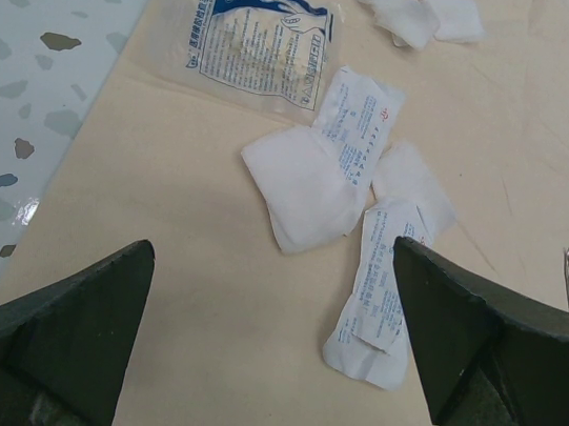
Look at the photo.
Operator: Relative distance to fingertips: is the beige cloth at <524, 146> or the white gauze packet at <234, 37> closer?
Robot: The white gauze packet.
